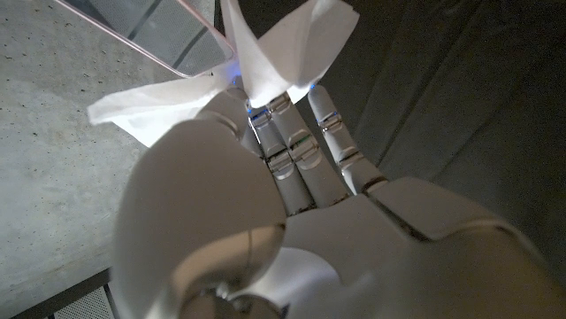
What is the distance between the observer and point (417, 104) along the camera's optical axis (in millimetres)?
391

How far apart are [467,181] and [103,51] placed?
40.79 inches

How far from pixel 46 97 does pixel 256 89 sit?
86.8cm

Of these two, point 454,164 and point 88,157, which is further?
point 88,157

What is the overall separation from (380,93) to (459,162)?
191 millimetres

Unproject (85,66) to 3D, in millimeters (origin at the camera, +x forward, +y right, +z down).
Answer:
(633, -622, -291)

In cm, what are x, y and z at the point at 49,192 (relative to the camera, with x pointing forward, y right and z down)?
(72.2, -84.2, 9.4)

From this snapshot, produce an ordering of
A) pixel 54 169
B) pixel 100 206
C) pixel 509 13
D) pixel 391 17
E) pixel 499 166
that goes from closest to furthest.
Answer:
pixel 509 13, pixel 499 166, pixel 391 17, pixel 54 169, pixel 100 206

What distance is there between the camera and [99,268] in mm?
1031

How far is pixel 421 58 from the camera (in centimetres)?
37.3

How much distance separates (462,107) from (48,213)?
1298 mm

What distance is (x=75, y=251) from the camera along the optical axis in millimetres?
895

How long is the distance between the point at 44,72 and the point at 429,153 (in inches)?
40.59

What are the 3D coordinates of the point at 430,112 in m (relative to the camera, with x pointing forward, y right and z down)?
(0.381, 0.294, -0.092)

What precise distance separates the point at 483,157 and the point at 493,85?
0.11 metres

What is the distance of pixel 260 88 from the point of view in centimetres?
11.3

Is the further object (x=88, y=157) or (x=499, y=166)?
(x=88, y=157)

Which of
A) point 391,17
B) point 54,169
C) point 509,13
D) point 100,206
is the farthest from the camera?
point 100,206

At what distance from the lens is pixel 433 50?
14.13 inches

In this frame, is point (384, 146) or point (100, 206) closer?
point (384, 146)

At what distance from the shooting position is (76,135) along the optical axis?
2.301ft

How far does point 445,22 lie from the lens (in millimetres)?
342

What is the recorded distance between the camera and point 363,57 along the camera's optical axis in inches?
17.43
